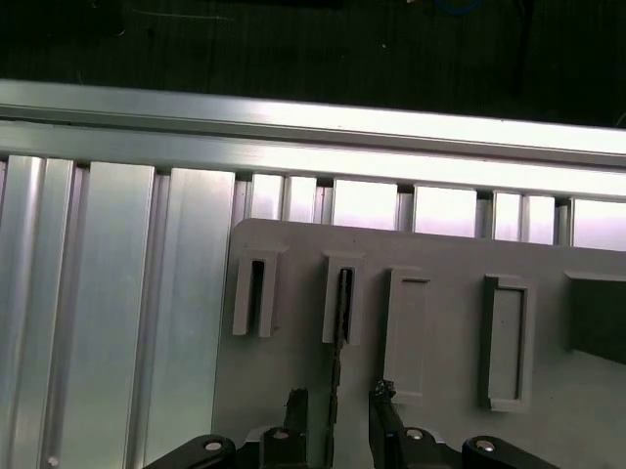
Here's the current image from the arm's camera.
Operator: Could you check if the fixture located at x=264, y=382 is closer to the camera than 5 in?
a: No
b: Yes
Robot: a
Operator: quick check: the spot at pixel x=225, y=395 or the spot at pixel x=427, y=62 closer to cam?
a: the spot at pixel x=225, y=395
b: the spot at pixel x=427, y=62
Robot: a
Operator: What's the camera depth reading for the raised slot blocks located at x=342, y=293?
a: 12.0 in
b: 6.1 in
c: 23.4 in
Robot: b
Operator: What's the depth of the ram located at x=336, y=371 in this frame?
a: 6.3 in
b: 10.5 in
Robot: a
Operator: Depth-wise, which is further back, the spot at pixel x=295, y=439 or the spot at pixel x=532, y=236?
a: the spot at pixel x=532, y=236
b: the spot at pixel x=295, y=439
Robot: a
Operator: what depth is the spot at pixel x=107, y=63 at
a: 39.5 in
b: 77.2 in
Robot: a
